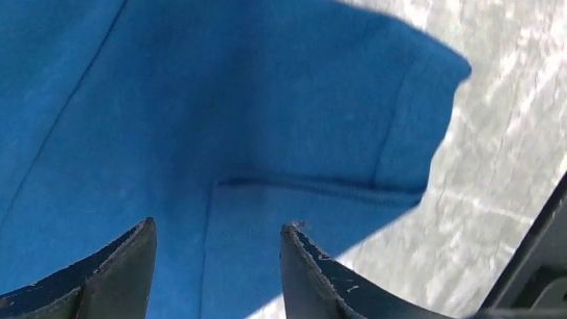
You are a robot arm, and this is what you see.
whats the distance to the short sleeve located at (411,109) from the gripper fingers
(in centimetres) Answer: 9.6 cm
